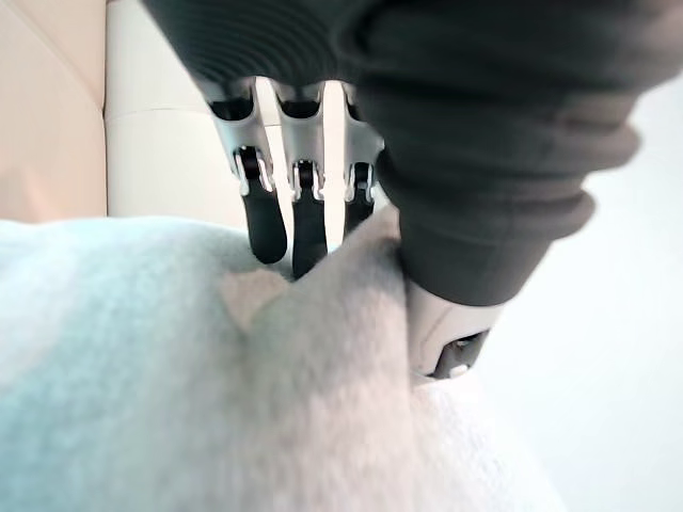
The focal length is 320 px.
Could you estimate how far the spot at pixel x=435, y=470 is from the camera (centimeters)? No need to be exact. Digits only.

8

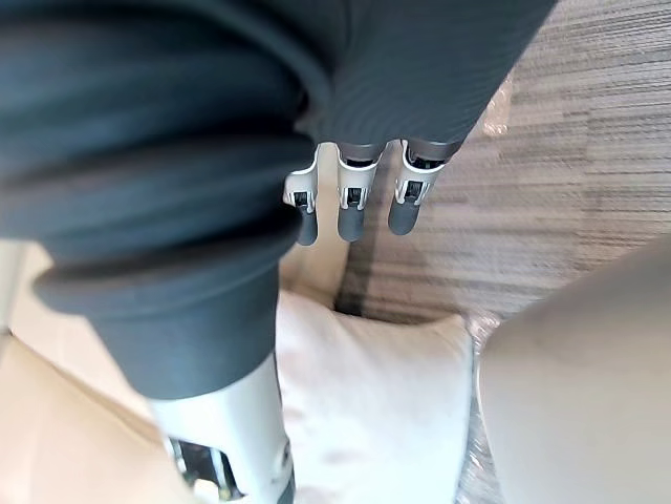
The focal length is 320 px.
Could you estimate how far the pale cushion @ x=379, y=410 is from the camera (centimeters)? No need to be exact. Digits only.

40

